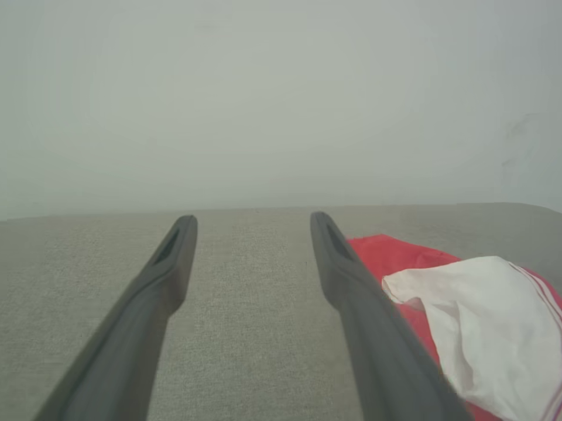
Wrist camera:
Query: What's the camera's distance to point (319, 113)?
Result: Measured from the camera, point (319, 113) is 56.1 centimeters away.
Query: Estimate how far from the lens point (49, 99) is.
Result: The distance from the camera to point (49, 99) is 44.6 centimeters.
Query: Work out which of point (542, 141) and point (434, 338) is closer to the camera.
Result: Between point (542, 141) and point (434, 338), the one more in the foreground is point (434, 338).
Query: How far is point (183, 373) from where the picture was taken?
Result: From the lens, point (183, 373) is about 21.9 centimeters away.
